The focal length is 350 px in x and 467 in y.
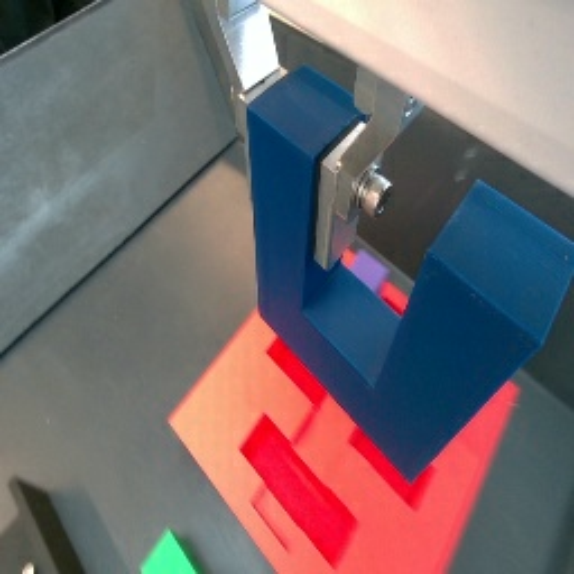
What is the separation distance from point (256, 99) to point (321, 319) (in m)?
0.076

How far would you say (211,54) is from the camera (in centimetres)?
53.3

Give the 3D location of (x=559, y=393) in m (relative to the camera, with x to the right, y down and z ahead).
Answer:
(0.296, 0.085, 0.368)

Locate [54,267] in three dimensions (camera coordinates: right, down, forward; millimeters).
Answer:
(-285, -18, 438)

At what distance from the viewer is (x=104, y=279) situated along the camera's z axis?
459 mm

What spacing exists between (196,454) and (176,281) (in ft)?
0.641

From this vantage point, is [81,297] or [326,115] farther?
[81,297]

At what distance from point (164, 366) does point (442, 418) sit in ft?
1.124

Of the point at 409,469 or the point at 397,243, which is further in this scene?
the point at 397,243

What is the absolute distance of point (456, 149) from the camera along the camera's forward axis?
1.166 ft

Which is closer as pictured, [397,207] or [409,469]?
[409,469]

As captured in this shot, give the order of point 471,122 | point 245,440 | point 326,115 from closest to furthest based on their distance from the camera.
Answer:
1. point 471,122
2. point 326,115
3. point 245,440

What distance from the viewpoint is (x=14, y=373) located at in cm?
40.5

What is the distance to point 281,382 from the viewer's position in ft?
1.099

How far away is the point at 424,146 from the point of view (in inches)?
14.80

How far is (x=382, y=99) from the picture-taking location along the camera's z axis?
9.6 cm

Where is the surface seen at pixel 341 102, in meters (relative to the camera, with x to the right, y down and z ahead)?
(0.021, -0.047, 0.118)

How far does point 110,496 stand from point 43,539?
6.3cm

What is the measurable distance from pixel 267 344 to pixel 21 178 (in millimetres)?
342

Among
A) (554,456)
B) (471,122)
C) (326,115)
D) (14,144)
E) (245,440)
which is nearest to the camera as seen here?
(471,122)

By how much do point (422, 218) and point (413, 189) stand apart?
28mm

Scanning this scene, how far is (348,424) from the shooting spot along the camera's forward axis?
1.065 feet

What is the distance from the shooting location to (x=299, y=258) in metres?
0.140
